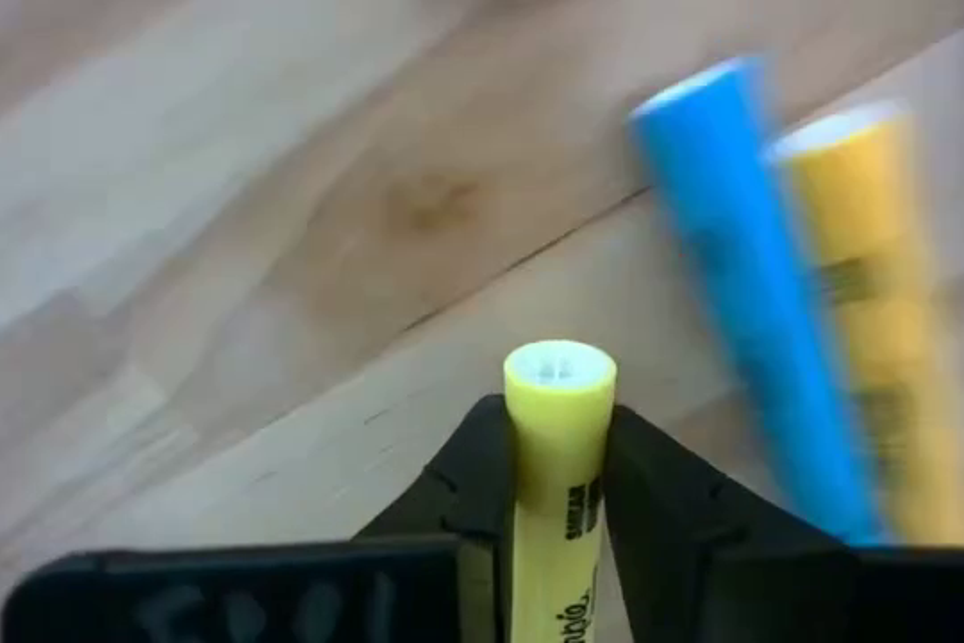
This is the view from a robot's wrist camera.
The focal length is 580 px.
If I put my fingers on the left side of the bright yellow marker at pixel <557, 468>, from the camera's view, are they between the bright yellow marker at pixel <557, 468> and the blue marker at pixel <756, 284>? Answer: No.
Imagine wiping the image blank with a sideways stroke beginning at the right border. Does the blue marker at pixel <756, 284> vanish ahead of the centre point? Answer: Yes.
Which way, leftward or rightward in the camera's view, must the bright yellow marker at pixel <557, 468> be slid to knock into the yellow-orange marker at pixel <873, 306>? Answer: Rightward.
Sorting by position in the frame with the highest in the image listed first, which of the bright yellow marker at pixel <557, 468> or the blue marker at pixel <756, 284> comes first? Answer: The blue marker.
